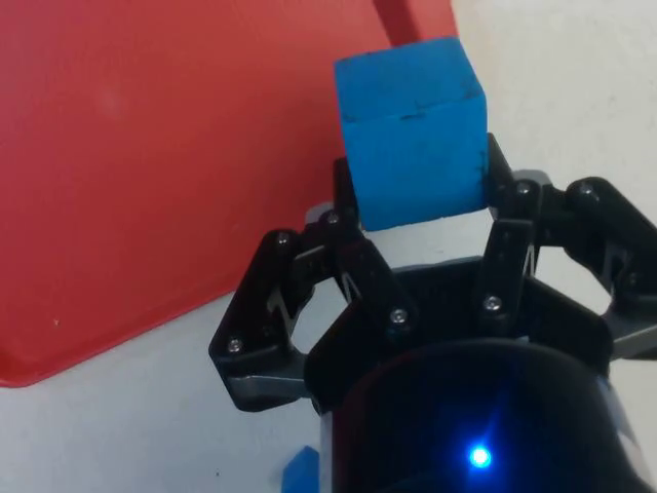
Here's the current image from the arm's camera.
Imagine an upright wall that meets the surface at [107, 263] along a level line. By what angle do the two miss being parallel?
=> 88°
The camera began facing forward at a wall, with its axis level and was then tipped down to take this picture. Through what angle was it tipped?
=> 68°
